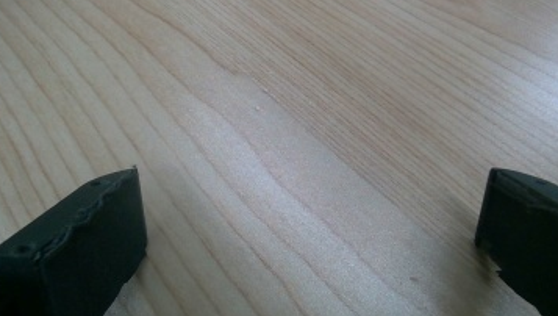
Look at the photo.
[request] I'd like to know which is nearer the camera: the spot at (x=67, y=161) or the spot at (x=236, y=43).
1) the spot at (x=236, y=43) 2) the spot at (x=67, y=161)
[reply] 2)
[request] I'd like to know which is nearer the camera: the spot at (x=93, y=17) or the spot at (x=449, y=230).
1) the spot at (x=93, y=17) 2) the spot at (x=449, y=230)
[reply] 2)
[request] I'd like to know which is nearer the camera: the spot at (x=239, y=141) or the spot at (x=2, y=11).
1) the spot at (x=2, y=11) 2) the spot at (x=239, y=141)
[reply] 2)
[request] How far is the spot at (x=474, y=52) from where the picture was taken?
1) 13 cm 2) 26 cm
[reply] 1)
